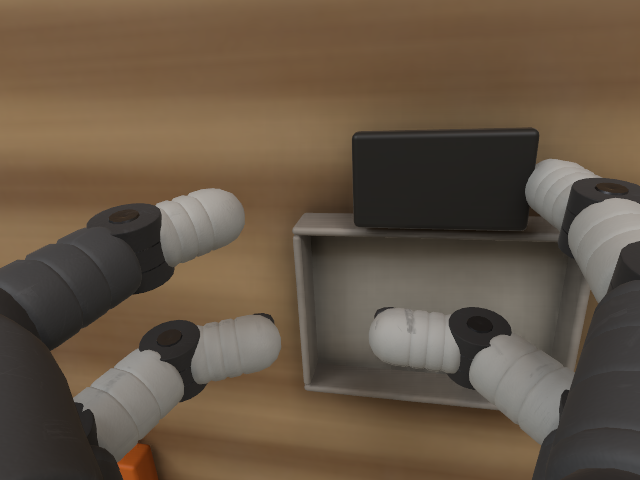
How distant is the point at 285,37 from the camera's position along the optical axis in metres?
0.14

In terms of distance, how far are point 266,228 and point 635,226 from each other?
0.391 ft

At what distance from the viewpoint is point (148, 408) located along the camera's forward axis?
0.342 feet

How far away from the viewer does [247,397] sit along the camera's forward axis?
20.5cm

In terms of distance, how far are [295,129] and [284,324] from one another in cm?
8.2

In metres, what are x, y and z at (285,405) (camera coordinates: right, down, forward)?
(-0.016, 0.077, 0.203)

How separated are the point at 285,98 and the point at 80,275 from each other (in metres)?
0.09

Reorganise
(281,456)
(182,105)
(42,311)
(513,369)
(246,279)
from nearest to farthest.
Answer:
(42,311), (513,369), (182,105), (246,279), (281,456)

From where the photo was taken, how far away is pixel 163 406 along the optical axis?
108mm

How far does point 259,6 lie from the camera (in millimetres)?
141

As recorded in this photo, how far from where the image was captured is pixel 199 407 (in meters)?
0.21

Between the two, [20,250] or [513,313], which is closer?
[513,313]

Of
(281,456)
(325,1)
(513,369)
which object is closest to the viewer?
(513,369)

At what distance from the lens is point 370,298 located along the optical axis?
0.555ft

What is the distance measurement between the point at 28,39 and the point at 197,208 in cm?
11.7

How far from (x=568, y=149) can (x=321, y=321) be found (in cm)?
10.8

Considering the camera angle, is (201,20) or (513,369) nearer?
(513,369)

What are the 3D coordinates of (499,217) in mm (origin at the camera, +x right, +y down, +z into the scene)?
(53, -7, 128)

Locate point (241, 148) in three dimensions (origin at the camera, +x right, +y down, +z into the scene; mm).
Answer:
(-29, -34, 160)

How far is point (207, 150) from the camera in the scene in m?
0.16

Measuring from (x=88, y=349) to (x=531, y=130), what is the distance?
0.704 feet

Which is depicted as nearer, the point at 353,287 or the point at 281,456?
the point at 353,287

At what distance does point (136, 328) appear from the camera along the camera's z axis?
0.20 meters
